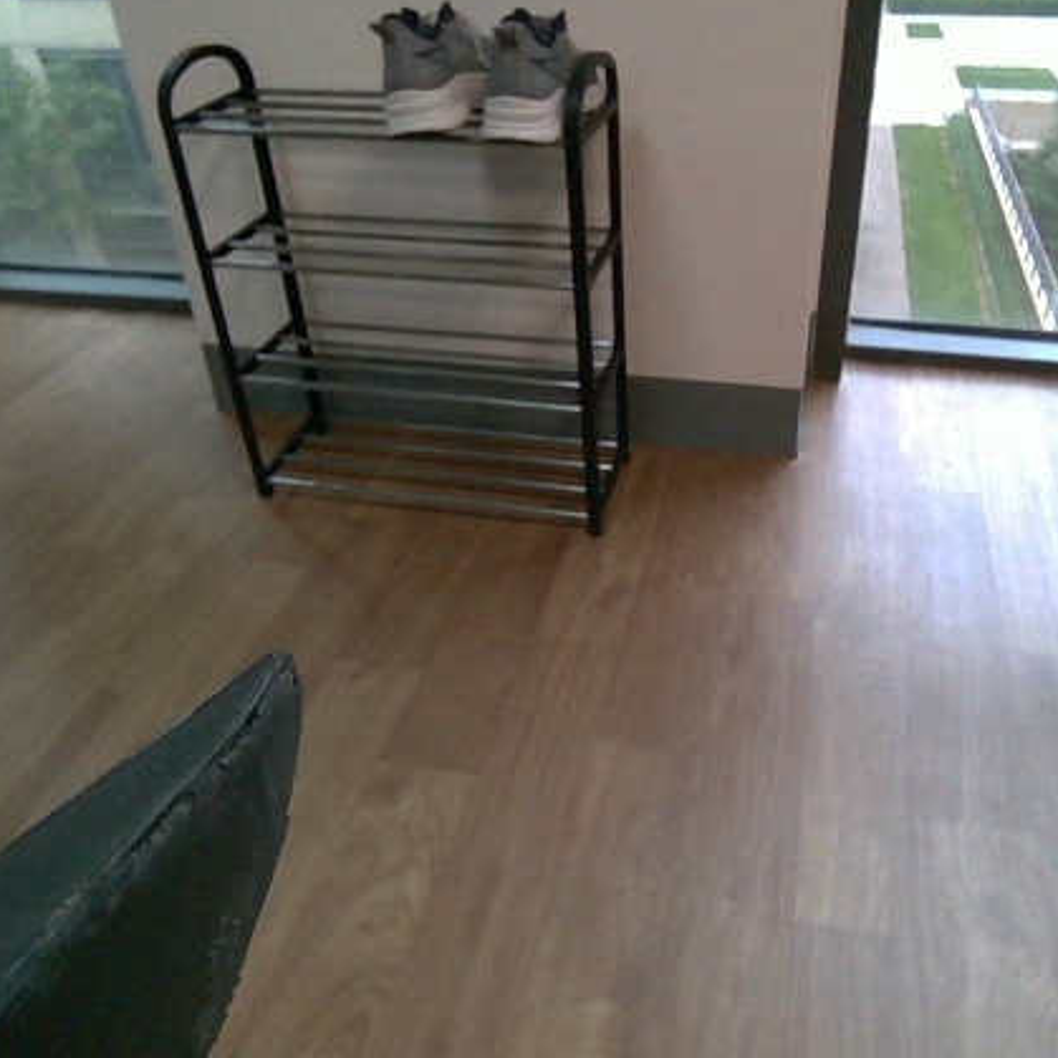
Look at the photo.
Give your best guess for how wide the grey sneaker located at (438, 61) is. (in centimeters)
11.0 centimeters
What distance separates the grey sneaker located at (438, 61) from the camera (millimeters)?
1048 millimeters
